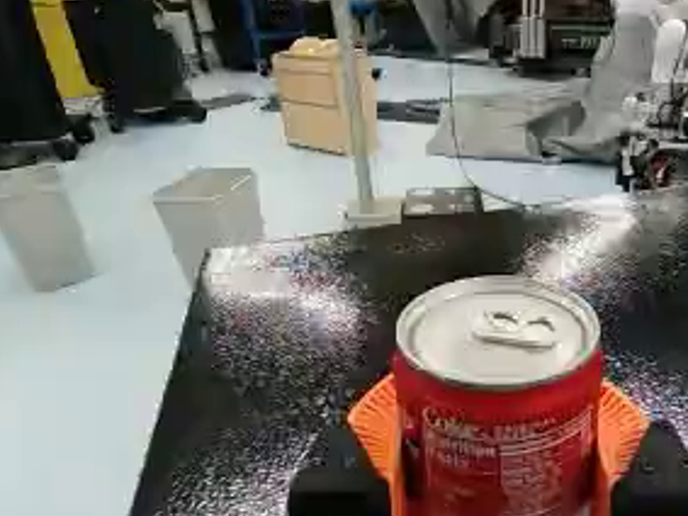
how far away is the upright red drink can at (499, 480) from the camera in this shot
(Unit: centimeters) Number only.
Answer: 14.5
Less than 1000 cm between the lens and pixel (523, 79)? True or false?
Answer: true
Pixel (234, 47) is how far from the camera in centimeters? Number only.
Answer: 729.3
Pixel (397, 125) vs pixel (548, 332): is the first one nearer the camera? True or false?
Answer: false
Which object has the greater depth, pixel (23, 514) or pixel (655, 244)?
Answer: pixel (23, 514)
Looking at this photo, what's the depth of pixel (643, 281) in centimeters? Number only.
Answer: 37.0
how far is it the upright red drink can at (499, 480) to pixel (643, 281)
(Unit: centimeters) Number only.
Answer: 28.2
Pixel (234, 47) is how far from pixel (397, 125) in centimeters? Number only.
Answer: 358.3
